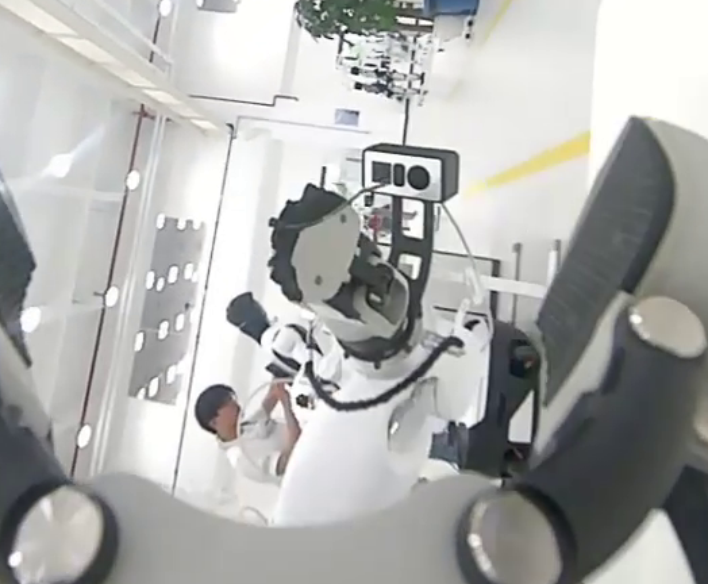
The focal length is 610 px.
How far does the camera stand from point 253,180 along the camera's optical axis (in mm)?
7365

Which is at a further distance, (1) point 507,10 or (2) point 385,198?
(1) point 507,10

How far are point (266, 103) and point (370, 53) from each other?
149.6 cm

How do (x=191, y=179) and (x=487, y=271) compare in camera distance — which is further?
(x=191, y=179)

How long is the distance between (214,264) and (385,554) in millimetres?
7620

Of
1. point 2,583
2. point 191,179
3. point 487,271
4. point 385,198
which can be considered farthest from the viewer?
point 191,179

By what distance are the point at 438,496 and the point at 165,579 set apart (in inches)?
1.09

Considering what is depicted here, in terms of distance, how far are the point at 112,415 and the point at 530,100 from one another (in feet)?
20.136

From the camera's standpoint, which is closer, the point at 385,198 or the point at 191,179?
the point at 385,198

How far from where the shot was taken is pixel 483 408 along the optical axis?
3.058m

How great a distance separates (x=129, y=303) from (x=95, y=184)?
58.76 inches

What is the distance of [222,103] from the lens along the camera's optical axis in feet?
23.801

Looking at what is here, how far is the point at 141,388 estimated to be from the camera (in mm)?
7580

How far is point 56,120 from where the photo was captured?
19.149ft

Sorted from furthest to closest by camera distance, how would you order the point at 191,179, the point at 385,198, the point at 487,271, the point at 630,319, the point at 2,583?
the point at 191,179 → the point at 487,271 → the point at 385,198 → the point at 630,319 → the point at 2,583

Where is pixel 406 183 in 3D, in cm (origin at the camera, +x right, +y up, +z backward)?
(3.6, 8.1, -43.3)

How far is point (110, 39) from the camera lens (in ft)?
18.133

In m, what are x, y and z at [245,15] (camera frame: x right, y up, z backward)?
(-1.379, 3.487, -6.943)

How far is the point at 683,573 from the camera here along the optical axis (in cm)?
47.5

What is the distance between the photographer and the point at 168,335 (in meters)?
7.518

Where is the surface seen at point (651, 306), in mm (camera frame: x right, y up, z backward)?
(38, 0, -86)

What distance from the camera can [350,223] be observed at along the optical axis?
1.210 ft

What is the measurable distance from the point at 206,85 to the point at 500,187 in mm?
4647
